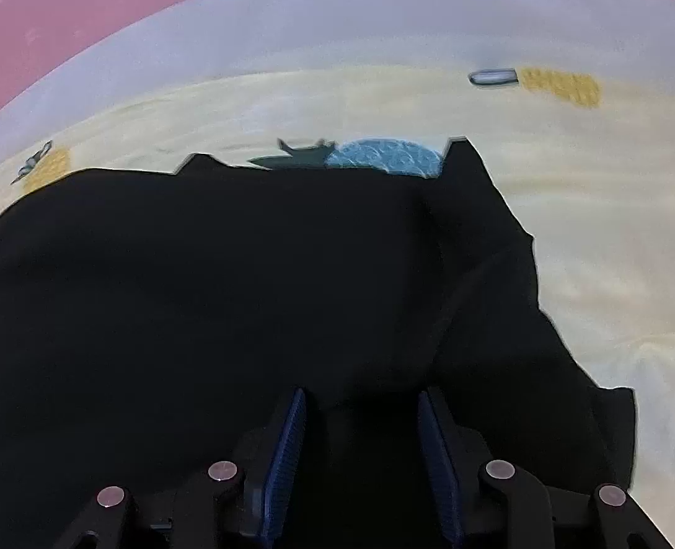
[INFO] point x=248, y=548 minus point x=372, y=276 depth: -0.090 m
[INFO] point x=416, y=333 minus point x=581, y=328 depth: -0.043 m
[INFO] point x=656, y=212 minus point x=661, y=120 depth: -0.092 m
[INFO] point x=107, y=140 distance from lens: 0.447 m
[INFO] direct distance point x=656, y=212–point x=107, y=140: 0.638 m
